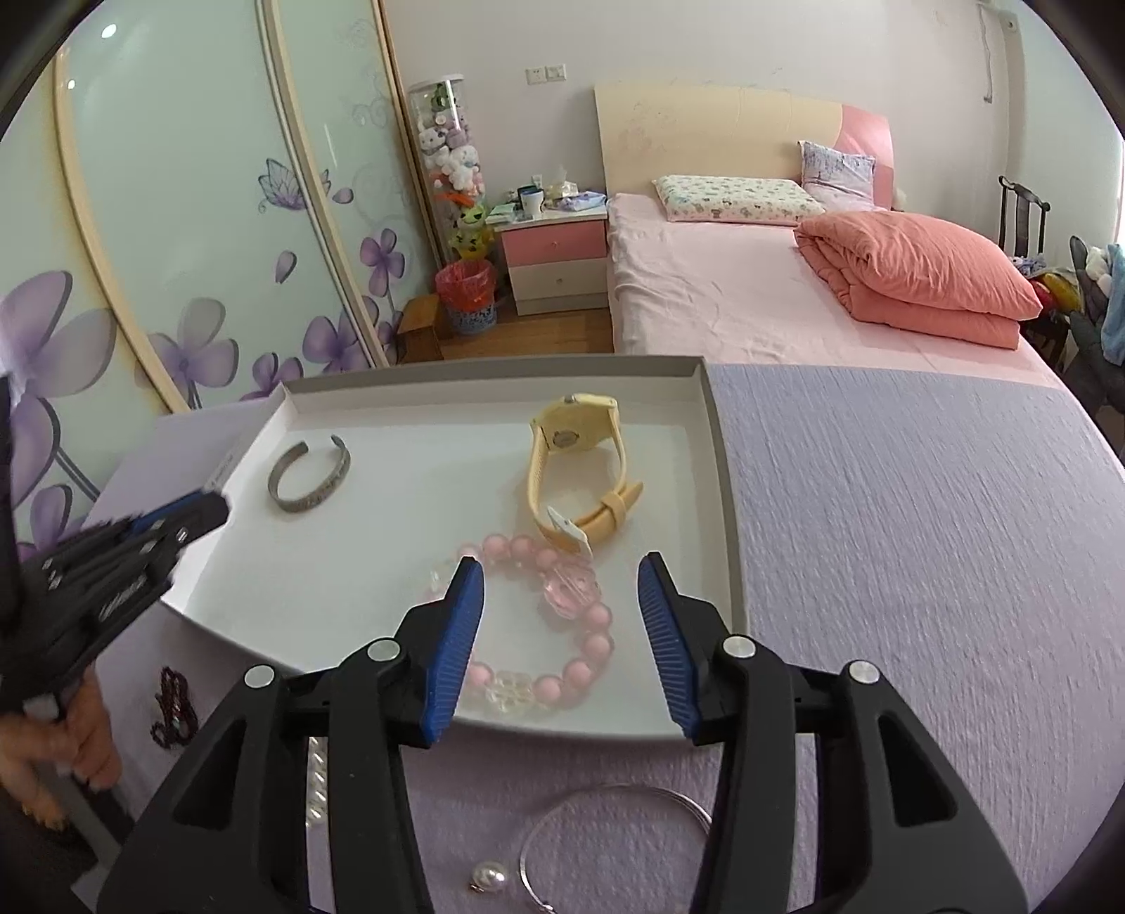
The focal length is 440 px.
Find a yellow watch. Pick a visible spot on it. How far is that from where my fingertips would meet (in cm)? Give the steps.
Where the fingertips would meet: pixel (564, 576), depth ≈ 12.9 cm
Yellow watch: pixel (576, 423), depth ≈ 23.0 cm
Forward = object depth - fingertip depth = 23.0 - 12.9 = 10.1 cm
Right of the fingertips ≈ 0.7 cm
Down from the fingertips ≈ -5.4 cm
Straight-line distance = sqrt(forward^2 + right^2 + down^2) = sqrt(10.1^2 + 0.7^2 + (-5.4)^2) = 11.5 cm
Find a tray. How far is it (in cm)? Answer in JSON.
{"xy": [439, 439], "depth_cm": 27.2}
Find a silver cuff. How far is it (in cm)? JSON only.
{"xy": [294, 505], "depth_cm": 24.1}
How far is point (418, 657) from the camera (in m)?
0.076
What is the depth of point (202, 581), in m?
0.211
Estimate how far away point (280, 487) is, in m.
0.263
